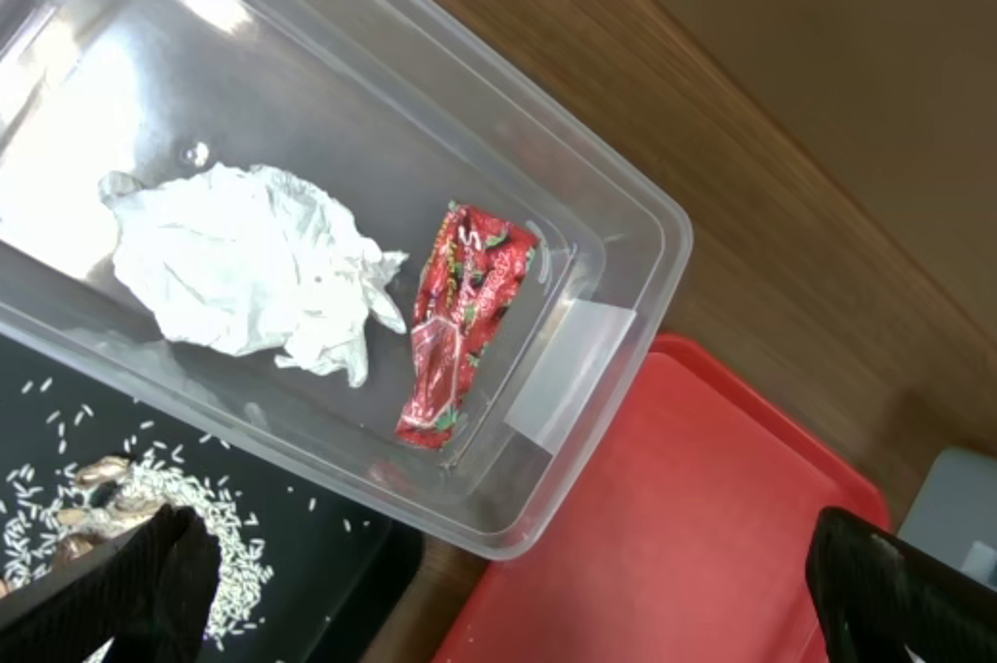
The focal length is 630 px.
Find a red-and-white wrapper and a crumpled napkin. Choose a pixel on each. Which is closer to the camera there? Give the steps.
Red-and-white wrapper: at (455, 319), depth ≈ 34.5 cm
Crumpled napkin: at (254, 271), depth ≈ 29.4 cm
Comparison: 29.4 < 34.5
Answer: crumpled napkin
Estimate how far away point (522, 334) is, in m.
0.380
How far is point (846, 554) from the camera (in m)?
0.084
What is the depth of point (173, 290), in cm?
28.8
